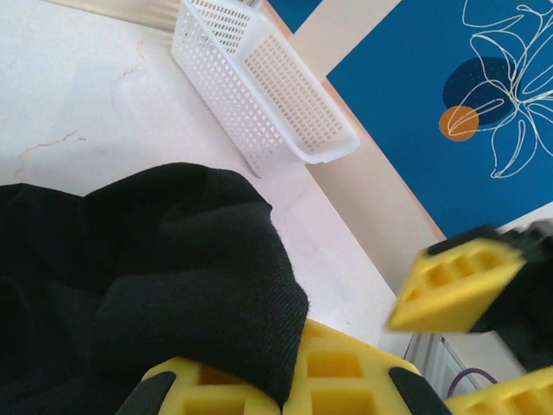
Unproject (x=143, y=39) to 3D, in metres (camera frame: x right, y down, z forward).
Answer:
(-0.216, -0.272, 0.547)

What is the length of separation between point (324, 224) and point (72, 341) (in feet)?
1.458

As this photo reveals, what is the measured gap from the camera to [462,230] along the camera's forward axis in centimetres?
61.6

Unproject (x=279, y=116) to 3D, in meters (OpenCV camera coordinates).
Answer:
(0.005, -0.187, 0.702)

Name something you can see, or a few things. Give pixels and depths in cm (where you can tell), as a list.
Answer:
- black cloth (173, 285)
- basket (267, 86): 71.3 cm

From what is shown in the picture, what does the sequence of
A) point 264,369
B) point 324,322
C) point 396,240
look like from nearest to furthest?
1. point 264,369
2. point 324,322
3. point 396,240

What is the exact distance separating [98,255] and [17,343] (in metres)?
0.080

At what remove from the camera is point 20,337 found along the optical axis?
220 millimetres

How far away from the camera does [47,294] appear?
24.6cm

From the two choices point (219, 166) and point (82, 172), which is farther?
point (219, 166)

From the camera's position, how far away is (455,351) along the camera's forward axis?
0.678m

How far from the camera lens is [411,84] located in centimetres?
60.2

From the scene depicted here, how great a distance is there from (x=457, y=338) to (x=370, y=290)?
0.243m

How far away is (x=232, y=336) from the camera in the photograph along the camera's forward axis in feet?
0.233

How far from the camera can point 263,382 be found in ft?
0.197

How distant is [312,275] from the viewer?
0.509 metres

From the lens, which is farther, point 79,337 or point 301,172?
point 301,172

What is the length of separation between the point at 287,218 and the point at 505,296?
396 millimetres
